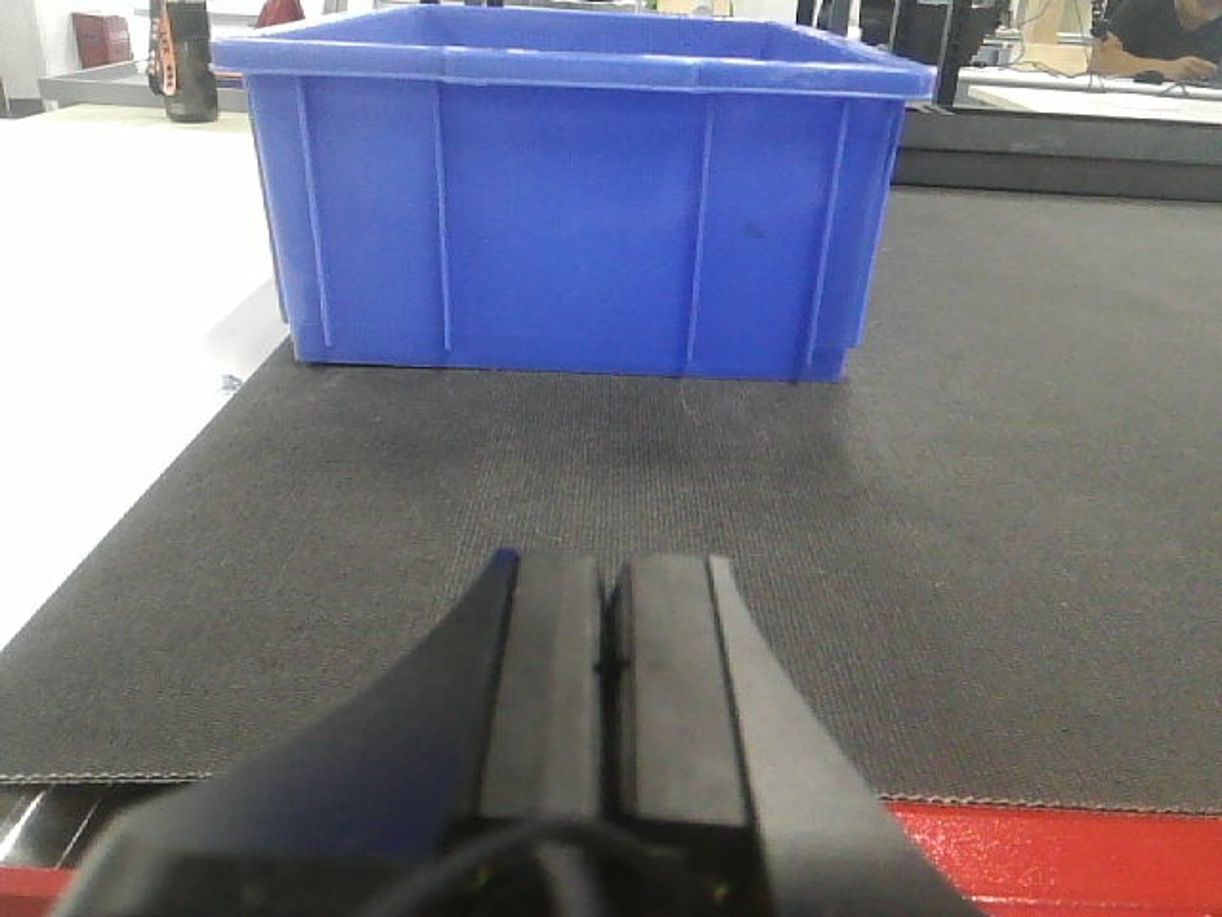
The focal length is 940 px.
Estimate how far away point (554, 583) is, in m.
0.106
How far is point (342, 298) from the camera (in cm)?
51.0
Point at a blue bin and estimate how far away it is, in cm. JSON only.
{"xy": [575, 191], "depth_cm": 48.2}
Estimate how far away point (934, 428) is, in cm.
48.4
